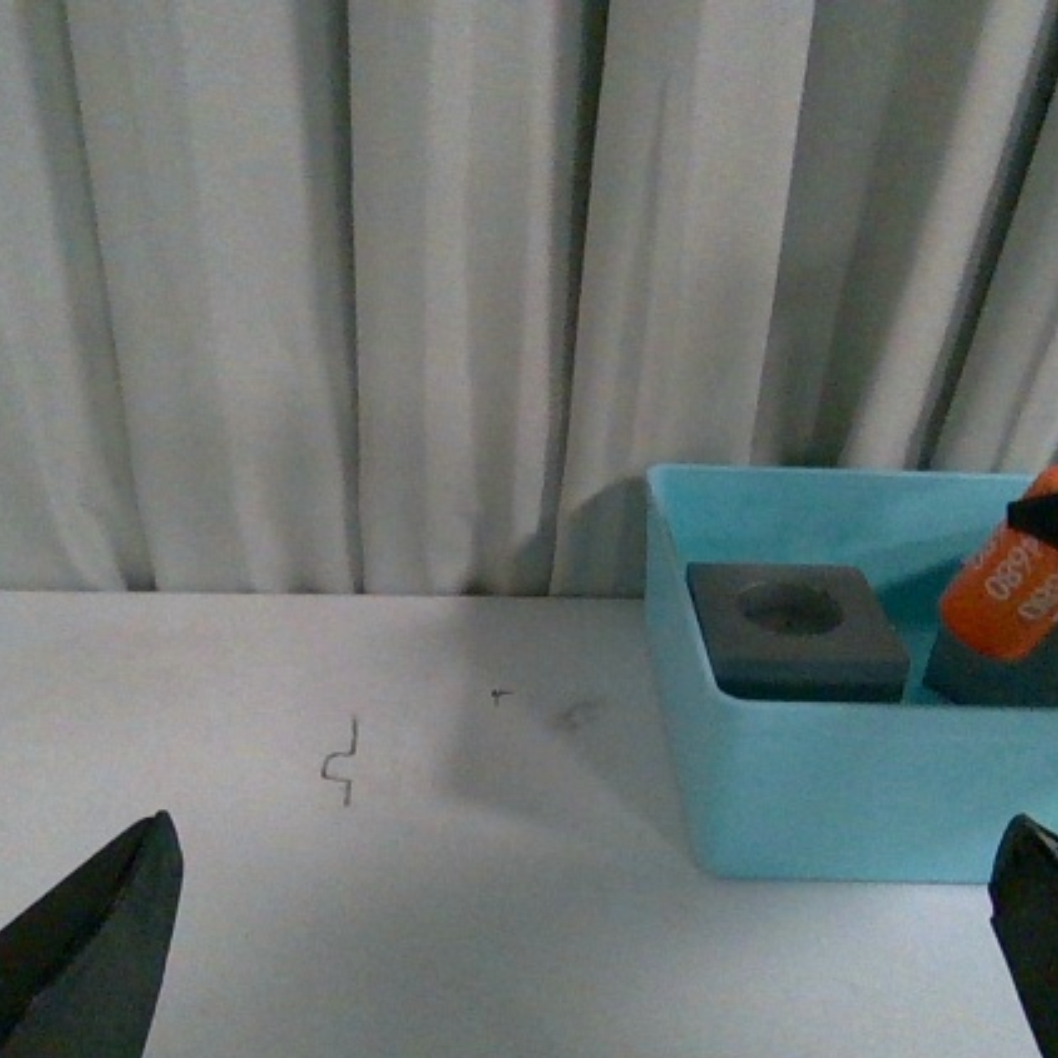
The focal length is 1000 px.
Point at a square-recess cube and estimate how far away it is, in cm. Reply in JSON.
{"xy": [796, 633], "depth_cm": 47.9}
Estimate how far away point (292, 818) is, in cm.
47.9
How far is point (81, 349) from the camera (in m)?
0.560
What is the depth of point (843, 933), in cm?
42.3
